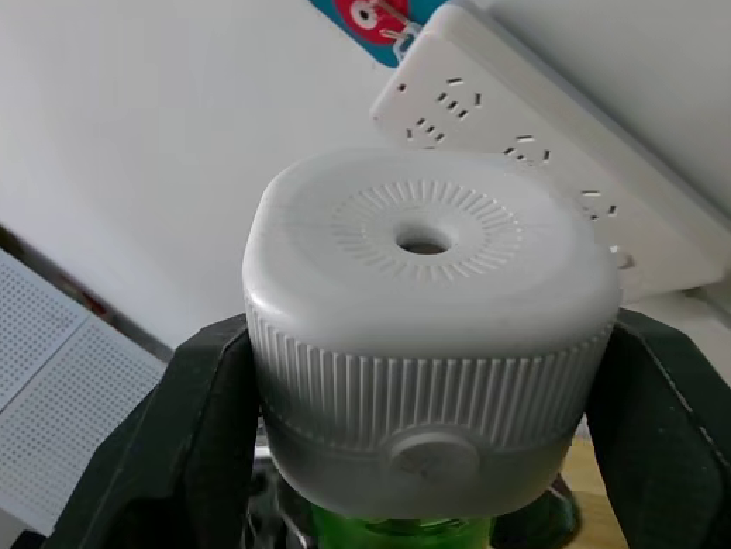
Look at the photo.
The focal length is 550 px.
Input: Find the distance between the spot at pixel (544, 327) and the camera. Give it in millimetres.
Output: ~70 mm
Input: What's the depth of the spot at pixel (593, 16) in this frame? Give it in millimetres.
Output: ~228 mm
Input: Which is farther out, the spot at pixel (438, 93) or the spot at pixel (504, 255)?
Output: the spot at pixel (438, 93)
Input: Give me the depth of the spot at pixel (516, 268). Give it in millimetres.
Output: ~78 mm
